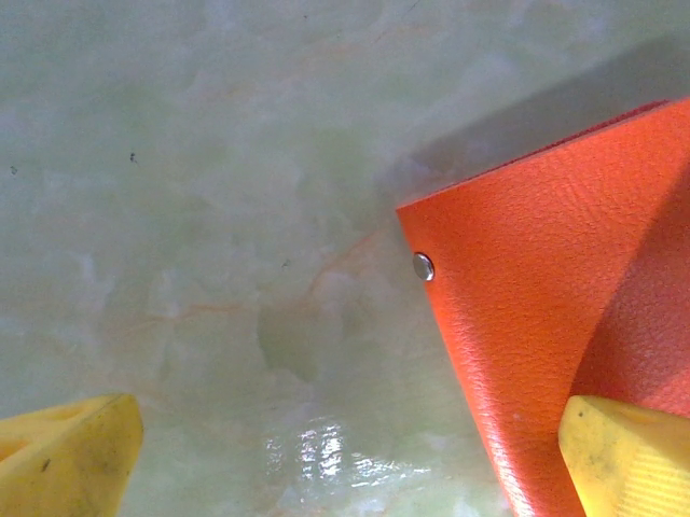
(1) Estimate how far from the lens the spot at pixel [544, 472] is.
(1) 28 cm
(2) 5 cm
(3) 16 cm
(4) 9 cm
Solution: 4
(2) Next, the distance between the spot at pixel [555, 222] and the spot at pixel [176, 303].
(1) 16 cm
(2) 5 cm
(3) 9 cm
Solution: 3
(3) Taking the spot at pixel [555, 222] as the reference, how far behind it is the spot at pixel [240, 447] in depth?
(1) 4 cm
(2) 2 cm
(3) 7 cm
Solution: 2
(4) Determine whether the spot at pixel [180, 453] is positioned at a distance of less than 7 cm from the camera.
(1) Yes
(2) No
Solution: 2
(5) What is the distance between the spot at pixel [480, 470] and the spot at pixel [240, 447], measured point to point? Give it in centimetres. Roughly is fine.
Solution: 6 cm
